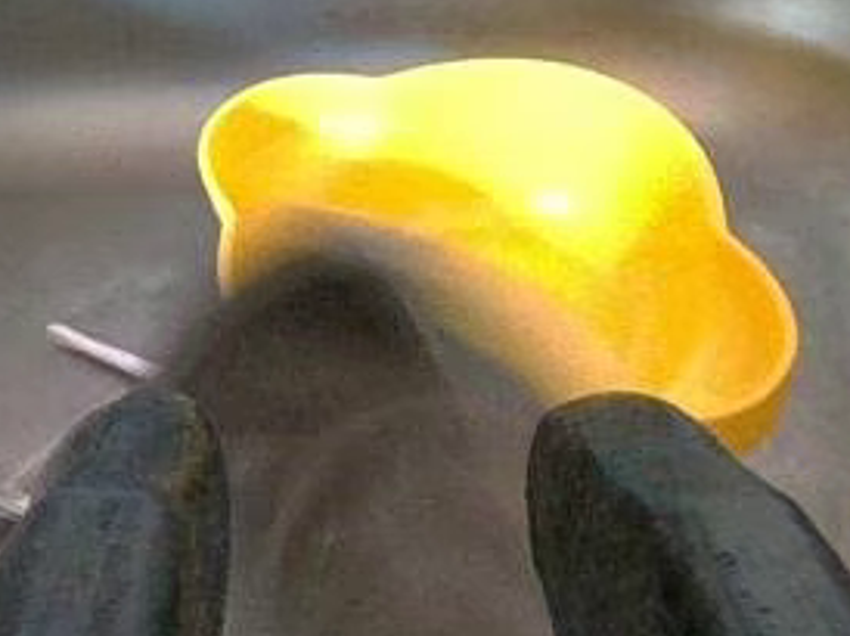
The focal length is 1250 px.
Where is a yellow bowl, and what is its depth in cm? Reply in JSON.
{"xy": [541, 190], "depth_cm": 29.1}
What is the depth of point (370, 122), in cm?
30.0
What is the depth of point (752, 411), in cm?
23.4
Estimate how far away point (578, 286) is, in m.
0.294
